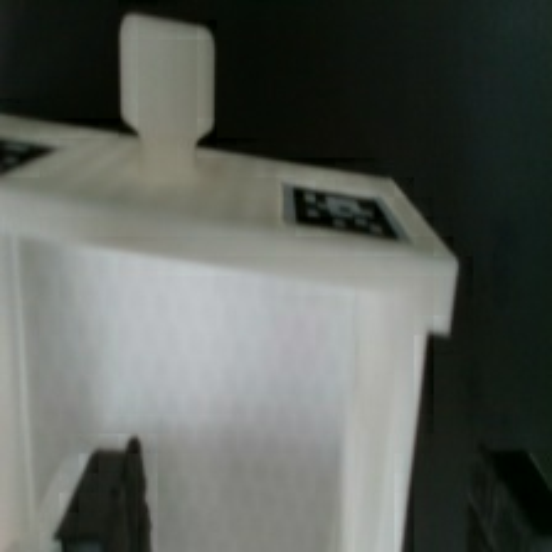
**Question:** Say the depth of the spot at <161, 171>. No need to be exact.
**Answer:** approximately 8 centimetres

**Question:** Is the spot at <316, 486> further back in the scene than the spot at <18, 168>?
**Answer:** yes

**Question:** camera to the spot at <494, 223> distance pls
No need to be exact.
**Answer:** approximately 11 centimetres

**Question:** what depth is the spot at <107, 232> at
No need to be exact.
**Answer:** approximately 7 centimetres

**Question:** Estimate, in the real 3D scene, the distance from the spot at <50, 383> to the spot at <161, 171>. No need to be exact.
**Answer:** approximately 6 centimetres

**Question:** How far do you reckon the spot at <178, 459> is from the spot at <494, 223>? No need to be exact.
**Answer:** approximately 10 centimetres

**Question:** What's the range from the camera to the spot at <50, 383>? No need to be exact.
**Answer:** approximately 12 centimetres

**Question:** Can you tell how far the spot at <178, 459> is from the camera? No need to be exact.
**Answer:** approximately 12 centimetres

